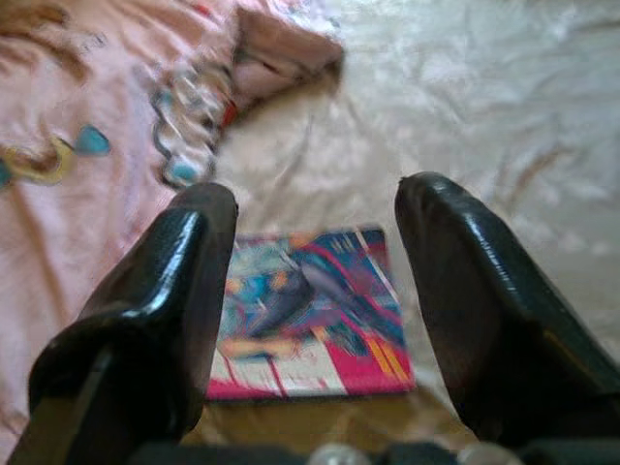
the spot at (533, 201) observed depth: 16.4 inches
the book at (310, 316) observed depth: 12.7 inches
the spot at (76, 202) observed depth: 14.9 inches
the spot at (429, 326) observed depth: 3.4 inches
